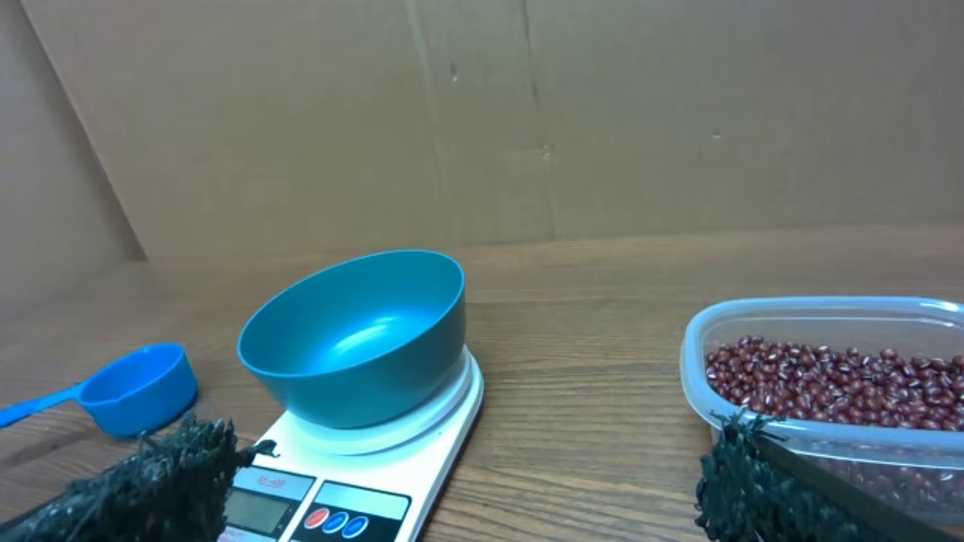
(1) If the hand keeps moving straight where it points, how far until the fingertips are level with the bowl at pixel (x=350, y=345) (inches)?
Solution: Still 11.1 in.
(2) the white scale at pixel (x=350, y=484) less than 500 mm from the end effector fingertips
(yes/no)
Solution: Yes
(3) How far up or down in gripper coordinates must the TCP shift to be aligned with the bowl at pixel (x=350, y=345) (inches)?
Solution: The TCP, moving up or down in the gripper's own frame to center on the bowl at pixel (x=350, y=345), needs to go 6.4 in down.
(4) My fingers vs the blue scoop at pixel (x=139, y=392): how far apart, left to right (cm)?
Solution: 29.1 cm to the left.
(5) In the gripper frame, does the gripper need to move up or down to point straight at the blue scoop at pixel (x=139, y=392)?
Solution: For pointing at the blue scoop at pixel (x=139, y=392), the required vertical shift in the tool frame is down.
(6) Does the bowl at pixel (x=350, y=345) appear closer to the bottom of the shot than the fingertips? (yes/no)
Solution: No.
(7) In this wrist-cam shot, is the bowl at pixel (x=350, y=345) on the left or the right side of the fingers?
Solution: Left, judging by the image.
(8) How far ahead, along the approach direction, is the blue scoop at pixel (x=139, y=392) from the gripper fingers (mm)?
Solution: The blue scoop at pixel (x=139, y=392): 259 mm.
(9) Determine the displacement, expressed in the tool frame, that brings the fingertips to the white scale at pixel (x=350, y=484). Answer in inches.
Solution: You'd move 3.2 in to the left, 7.1 in down and 6.0 in forward.
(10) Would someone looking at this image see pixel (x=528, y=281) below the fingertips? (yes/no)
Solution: No.
